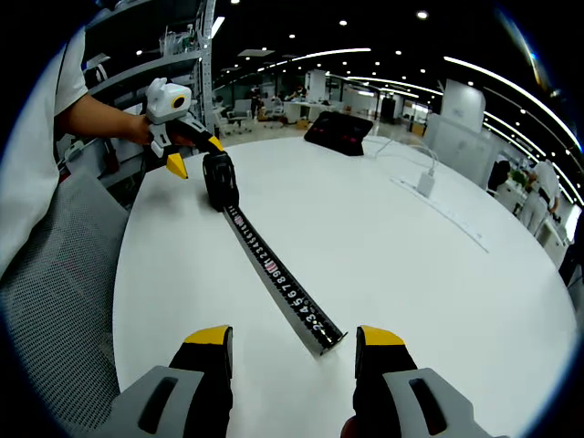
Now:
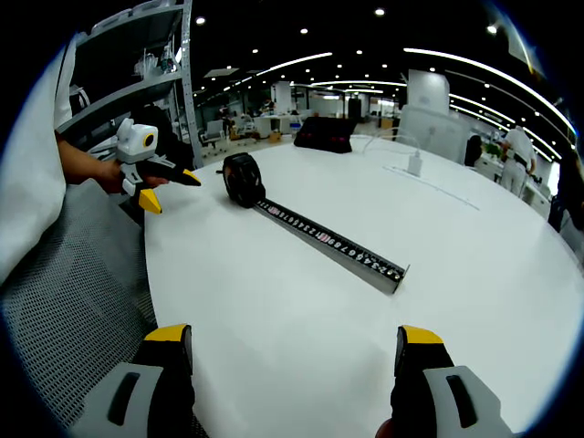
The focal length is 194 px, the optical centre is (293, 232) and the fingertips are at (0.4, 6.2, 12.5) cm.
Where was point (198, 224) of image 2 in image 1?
[170, 220]
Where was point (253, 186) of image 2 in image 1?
[228, 189]
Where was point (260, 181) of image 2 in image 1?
[235, 184]
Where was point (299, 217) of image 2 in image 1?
[257, 236]
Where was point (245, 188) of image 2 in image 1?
[220, 190]
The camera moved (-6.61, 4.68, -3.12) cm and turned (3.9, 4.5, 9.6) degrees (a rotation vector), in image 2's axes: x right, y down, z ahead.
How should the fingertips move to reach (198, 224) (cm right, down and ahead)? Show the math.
In image 1: (170, 220)
Lens distortion: too large to triangulate
Depth by eye ≈ 28.6 cm
Right of the camera ≈ -15.4 cm
Down from the camera ≈ -1.3 cm
Offset = (right, down, depth) − fingertips = (-15.4, -1.3, 28.6) − (0.4, 6.2, 12.5) = (-15.8, -7.5, 16.1) cm
Between the fingers? no
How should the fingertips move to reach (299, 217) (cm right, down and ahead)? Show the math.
In image 1: (257, 236)
Lens distortion: small
Corrected for the turn = (257, 236) rotated by (-3.9, -4.5, -9.6) degrees = (243, 257)
Disparity in x = 243 − 299 = -56 px
Pixels from centre = 243 − 293 = -50 px
Depth = (focal length × move right − pixels from centre × move ahead) ÷ disparity = (194 × (-6.61) − (-50) × (-3.12)) ÷ (-56) = (-1282.34 − 156) ÷ (-56) = -1438.34 ÷ (-56) = 25.7 cm
Right of the camera = (x − centre x) × depth ÷ focal length = (299 − 293) × 25.7 ÷ 194 = 0.8 cm
Down from the camera = (y − centre y) × depth ÷ focal length = (217 − 232) × 25.7 ÷ 194 = -2.0 cm
Offset = (right, down, depth) − fingertips = (0.8, -2.0, 25.7) − (0.4, 6.2, 12.5) = (0.4, -8.2, 13.2) cm
Between the fingers? no
